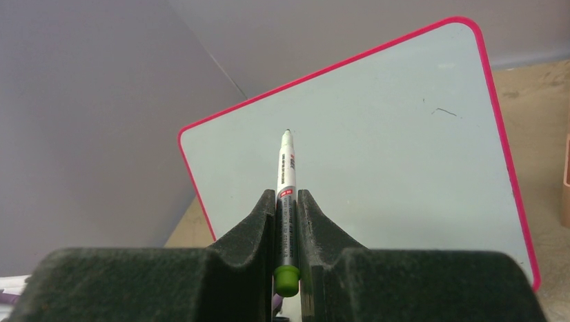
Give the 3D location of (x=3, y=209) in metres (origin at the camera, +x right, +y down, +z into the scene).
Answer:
(-0.538, 0.093, 0.576)

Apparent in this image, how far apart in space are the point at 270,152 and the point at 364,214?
0.145 metres

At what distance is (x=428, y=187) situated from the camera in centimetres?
32.7

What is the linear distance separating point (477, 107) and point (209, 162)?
0.345 m

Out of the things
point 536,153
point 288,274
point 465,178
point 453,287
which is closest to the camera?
point 453,287

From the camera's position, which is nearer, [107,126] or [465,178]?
[465,178]

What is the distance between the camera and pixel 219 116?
0.426 metres

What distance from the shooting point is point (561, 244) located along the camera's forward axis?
1.102 feet

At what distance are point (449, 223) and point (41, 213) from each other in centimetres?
74.4

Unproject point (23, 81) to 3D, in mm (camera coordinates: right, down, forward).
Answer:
(-518, -157, 599)

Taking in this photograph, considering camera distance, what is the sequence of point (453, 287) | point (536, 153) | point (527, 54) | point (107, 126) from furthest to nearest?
point (107, 126), point (527, 54), point (536, 153), point (453, 287)

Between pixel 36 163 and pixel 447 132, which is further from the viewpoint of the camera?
pixel 36 163

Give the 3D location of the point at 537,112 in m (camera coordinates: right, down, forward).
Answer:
(0.390, -0.076, 0.452)

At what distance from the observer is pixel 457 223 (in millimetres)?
320

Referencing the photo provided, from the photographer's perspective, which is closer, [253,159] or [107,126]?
[253,159]

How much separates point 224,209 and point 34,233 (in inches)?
17.81

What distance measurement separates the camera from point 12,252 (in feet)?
1.916

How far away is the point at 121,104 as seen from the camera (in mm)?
730

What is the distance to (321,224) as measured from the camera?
0.320 feet

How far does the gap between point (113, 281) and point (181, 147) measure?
46.4cm

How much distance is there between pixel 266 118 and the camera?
394 mm

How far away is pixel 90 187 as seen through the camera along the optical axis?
2.229ft

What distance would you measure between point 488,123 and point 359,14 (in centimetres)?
41.2
